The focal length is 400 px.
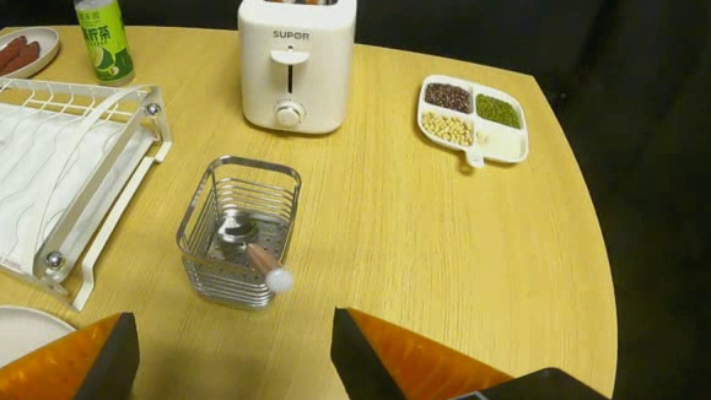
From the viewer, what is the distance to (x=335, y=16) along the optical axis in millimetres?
355

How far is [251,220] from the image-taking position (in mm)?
348

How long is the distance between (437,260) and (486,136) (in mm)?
199

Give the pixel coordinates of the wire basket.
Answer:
(237, 230)

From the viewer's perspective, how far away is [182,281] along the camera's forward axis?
0.316m

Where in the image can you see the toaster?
[296,65]

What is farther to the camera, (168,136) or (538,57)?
(538,57)

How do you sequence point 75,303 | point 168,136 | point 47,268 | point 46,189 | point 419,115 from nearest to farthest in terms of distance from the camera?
point 47,268 < point 75,303 < point 46,189 < point 168,136 < point 419,115

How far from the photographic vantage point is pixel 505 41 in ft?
2.340

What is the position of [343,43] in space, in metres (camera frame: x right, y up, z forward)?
(-0.005, 0.174, 0.368)

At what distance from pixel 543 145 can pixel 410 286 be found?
307 millimetres

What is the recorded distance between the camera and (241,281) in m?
0.260

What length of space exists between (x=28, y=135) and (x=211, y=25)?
17.26 inches

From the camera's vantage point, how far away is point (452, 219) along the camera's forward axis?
40.6cm

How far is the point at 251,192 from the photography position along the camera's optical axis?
0.330 meters

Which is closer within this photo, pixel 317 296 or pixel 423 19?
pixel 317 296

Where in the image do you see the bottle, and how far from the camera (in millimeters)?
(102, 25), 384 millimeters

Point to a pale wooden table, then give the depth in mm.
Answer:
[421, 277], 357 mm

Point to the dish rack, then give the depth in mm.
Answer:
(4, 176), 327 mm

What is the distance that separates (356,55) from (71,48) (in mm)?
497

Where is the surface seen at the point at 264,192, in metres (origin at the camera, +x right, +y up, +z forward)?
(-0.076, 0.007, 0.332)

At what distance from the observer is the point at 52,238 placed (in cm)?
23.1
